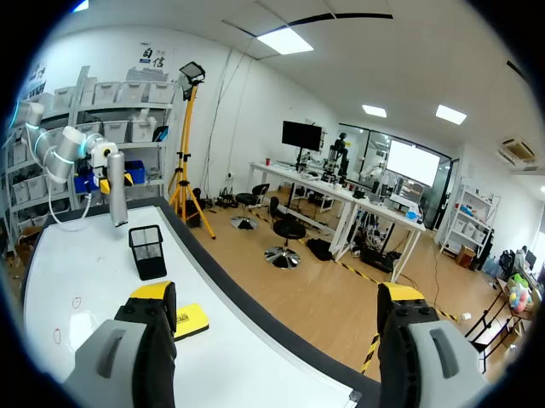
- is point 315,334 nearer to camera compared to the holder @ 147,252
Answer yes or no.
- No
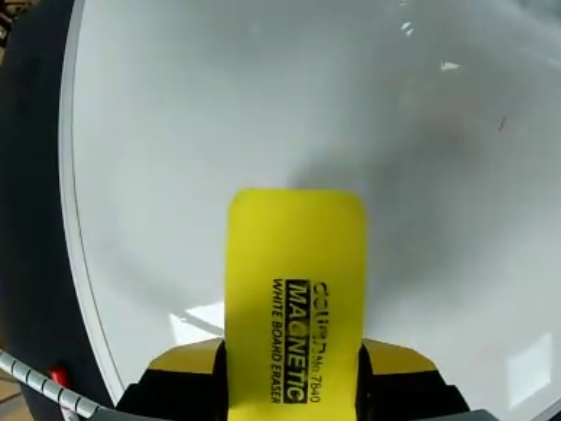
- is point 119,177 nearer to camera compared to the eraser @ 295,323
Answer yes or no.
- No
